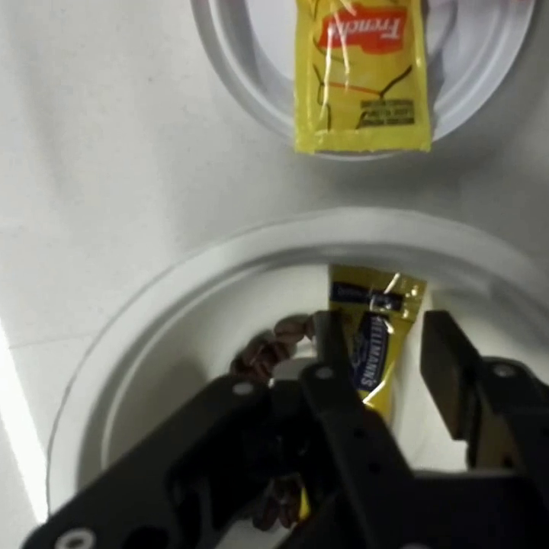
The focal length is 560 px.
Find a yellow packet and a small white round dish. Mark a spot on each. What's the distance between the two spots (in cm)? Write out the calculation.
Yellow packet: pixel (360, 52), depth ≈ 14.4 cm
Small white round dish: pixel (475, 27), depth ≈ 14.9 cm
Difference across the image ≈ 3.3 cm
Depth difference = 14.9 - 14.4 = 0.5 cm
Total distance = √(difference across the image² + depth difference²) = √(3.3² + 0.5²) = 3.3 cm
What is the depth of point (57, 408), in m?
0.19
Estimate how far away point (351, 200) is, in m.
0.18
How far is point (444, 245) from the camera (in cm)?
13.5
